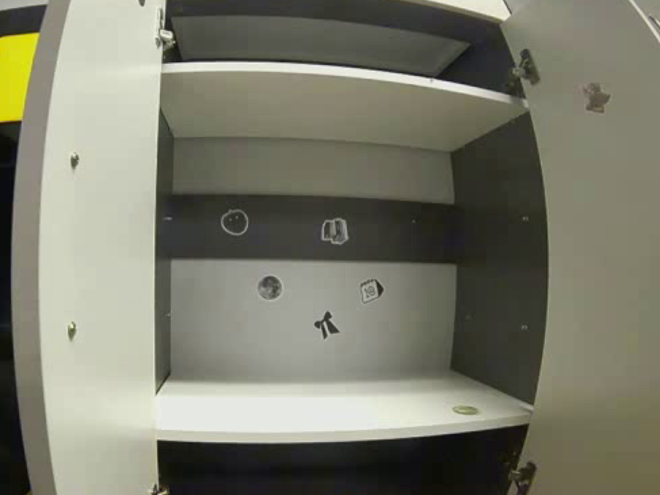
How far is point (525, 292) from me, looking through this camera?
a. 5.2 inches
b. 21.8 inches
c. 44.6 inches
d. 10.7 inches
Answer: b
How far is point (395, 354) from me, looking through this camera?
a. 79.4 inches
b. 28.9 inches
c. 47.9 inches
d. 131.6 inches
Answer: b
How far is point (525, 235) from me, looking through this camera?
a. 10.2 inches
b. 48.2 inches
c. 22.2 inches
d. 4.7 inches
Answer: c
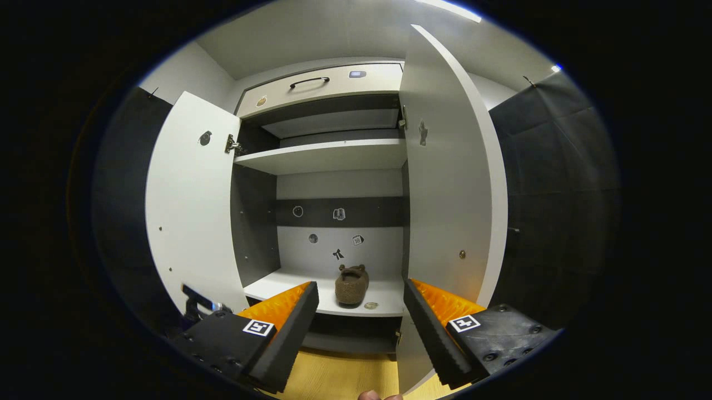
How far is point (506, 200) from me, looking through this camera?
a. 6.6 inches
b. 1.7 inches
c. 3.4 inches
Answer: c
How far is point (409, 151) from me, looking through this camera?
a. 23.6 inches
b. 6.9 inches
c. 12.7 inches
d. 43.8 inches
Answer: c
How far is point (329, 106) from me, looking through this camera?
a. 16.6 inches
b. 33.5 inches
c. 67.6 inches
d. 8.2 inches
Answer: a
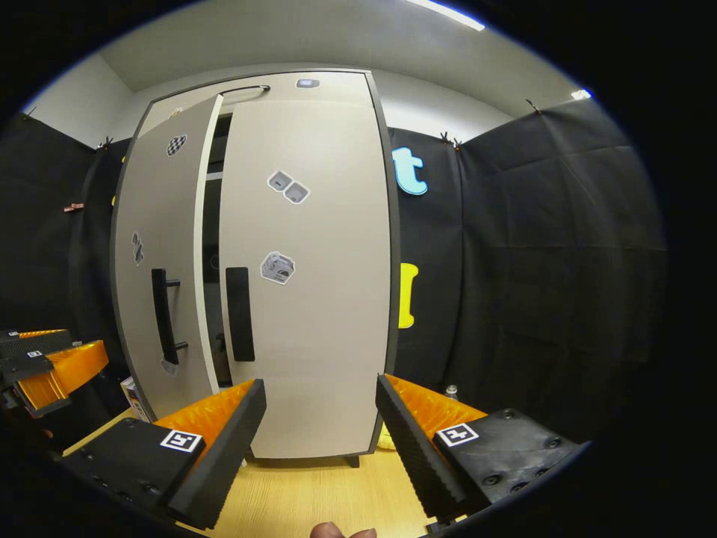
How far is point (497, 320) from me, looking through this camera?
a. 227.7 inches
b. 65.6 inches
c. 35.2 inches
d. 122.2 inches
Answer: c
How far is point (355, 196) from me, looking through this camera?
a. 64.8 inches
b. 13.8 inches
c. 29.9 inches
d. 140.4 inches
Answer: b
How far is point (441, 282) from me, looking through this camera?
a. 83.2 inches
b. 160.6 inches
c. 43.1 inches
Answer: c
